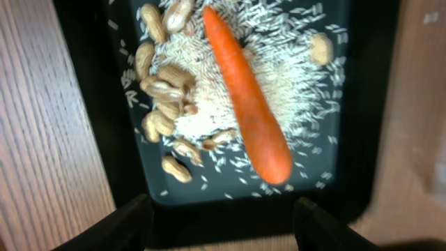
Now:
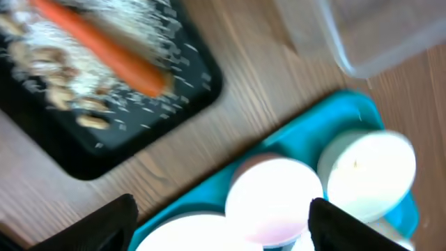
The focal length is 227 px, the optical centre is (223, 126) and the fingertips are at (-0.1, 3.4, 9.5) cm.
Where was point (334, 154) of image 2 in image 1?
out of view
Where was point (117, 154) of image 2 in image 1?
[179, 211]
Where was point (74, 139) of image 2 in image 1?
[142, 176]
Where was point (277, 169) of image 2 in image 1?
out of view
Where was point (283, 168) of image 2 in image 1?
out of view
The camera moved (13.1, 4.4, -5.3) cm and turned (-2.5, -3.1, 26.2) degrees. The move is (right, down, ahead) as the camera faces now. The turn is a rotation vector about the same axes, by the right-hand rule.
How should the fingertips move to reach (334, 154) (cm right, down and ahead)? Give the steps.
Same point in image 1: out of view, so can't triangulate
Depth ≈ 28.1 cm
Right of the camera = (x - centre x) * depth / focal length = (334 - 223) * 28.1 / 227 = 13.7 cm
Down from the camera = (y - centre y) * depth / focal length = (154 - 126) * 28.1 / 227 = 3.5 cm
Offset = (right, down, depth) - fingertips = (13.7, 3.5, 28.1) - (-0.1, 3.4, 9.5) = (13.8, 0.1, 18.6) cm
Between the fingers? no
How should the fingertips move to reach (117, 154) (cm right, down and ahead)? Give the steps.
Same point in image 1: (179, 211)
Lens distortion: small
Corrected for the turn = (179, 211) rotated by (2.5, 3.1, -26.2) degrees = (231, 208)
Disparity in x = 231 - 117 = 114 px
Pixels from centre = 231 - 223 = 8 px
Depth = (focal length * move right - pixels from centre * move ahead) / disparity = (227 * 13.1 - 8 * (-5.3)) / 114 = (2973.7 - (-42.4)) / 114 = 3016.1 / 114 = 26.5 cm
Right of the camera = (x - centre x) * depth / focal length = (117 - 223) * 26.5 / 227 = -12.4 cm
Down from the camera = (y - centre y) * depth / focal length = (154 - 126) * 26.5 / 227 = 3.3 cm
Offset = (right, down, depth) - fingertips = (-12.4, 3.3, 26.5) - (-0.1, 3.4, 9.5) = (-12.3, -0.1, 17.0) cm
Between the fingers? no
